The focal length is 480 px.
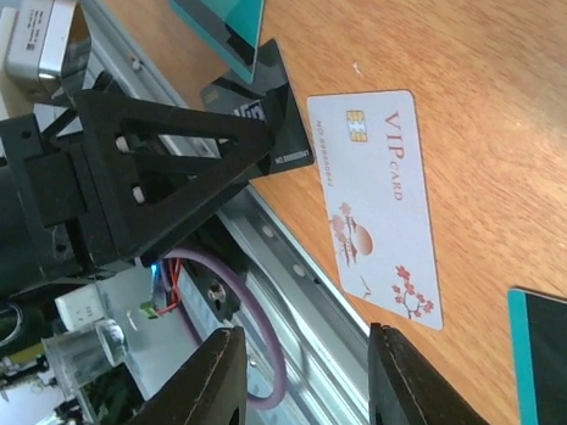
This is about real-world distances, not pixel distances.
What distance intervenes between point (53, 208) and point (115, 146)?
0.03 meters

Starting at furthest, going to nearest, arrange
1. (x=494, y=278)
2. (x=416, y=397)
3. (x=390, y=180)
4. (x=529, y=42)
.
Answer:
(x=390, y=180) > (x=494, y=278) > (x=529, y=42) > (x=416, y=397)

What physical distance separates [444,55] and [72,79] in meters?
0.18

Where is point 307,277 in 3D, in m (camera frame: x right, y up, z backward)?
(0.013, -0.033, -0.250)

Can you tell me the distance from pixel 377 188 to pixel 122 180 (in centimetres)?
9.5

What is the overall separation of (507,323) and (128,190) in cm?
13.9

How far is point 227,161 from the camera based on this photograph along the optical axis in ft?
0.67

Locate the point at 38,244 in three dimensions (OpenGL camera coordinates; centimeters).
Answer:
(-8.8, -1.1, -17.7)

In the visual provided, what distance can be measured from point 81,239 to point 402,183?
0.12 m

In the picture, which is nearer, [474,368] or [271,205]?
[474,368]

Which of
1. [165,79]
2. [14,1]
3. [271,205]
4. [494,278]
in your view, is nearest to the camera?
[494,278]

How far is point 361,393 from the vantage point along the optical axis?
22.8 centimetres

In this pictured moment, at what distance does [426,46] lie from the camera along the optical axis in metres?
0.13

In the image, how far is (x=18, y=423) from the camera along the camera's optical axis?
3.34 m

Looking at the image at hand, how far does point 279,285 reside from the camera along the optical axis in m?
0.26

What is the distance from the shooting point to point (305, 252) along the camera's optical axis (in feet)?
0.76

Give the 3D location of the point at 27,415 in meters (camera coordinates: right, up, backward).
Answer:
(-1.711, -1.359, -3.345)

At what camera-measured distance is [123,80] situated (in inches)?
13.67

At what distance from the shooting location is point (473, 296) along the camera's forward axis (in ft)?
0.50

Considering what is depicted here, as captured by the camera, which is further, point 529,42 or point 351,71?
point 351,71

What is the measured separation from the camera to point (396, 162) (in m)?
0.16

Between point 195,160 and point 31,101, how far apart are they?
0.08 m

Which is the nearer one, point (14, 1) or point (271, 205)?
point (271, 205)
